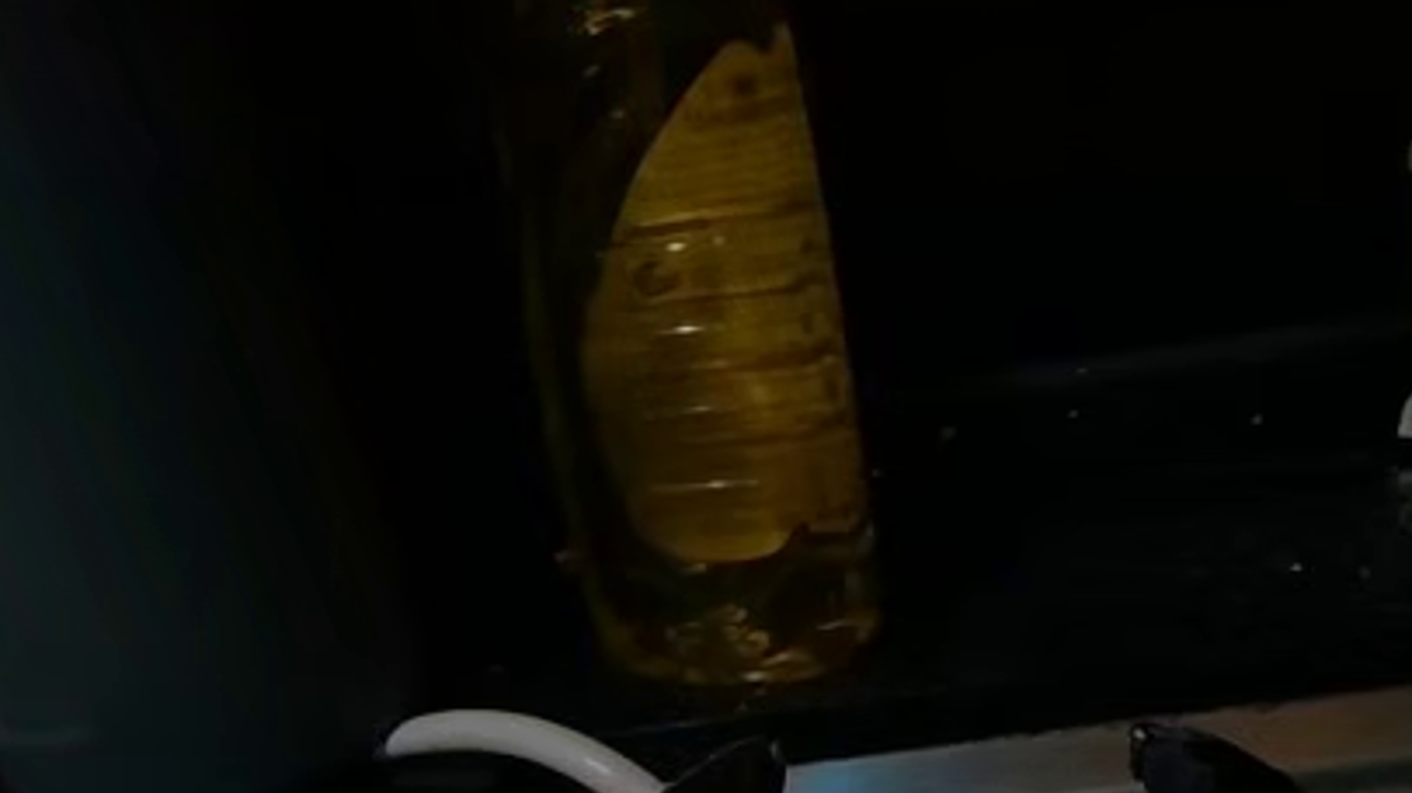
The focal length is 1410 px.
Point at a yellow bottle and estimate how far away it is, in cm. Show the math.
Position in the image: (683, 300)
Edge pixels: (523, 237), (819, 193)
Size in the image = √((819 − 523)² + (237 − 193)²) = 299 px
Physical size ≈ 7.6 cm
Distance = focal length × physical size / size in the image = 1410 × 7.6 / 299 = 35.8 cm
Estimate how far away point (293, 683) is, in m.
0.334
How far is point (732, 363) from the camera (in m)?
0.353
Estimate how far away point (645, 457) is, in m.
0.362
